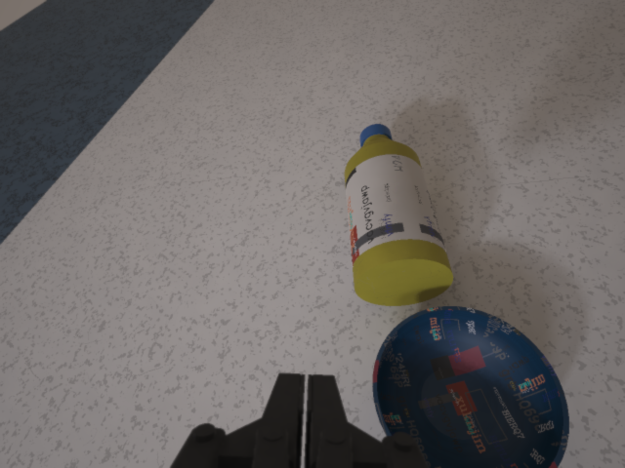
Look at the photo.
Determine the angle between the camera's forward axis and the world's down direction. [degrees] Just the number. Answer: 39
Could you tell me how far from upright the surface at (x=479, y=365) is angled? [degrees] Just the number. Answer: 60
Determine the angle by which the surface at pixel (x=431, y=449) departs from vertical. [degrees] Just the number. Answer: 54
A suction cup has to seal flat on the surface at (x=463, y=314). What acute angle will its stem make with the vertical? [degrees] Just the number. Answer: 81
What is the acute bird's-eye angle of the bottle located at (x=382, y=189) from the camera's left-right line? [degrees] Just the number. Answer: 90
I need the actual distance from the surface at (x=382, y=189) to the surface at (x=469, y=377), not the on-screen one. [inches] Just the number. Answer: 5.3
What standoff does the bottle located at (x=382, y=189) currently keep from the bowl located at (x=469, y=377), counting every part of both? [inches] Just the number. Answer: 0.8
